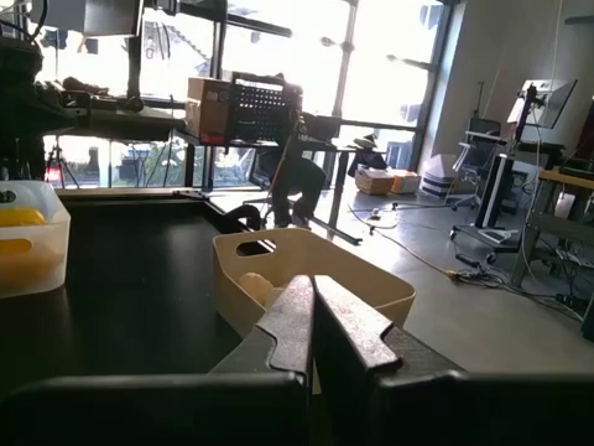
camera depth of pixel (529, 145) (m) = 3.03
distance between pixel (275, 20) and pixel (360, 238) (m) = 2.29
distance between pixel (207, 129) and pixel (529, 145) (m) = 2.34
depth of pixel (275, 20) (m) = 3.91
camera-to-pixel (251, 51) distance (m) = 3.87
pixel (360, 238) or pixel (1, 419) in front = pixel (1, 419)
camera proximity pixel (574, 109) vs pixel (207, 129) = pixel (207, 129)
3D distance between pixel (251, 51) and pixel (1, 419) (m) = 4.21
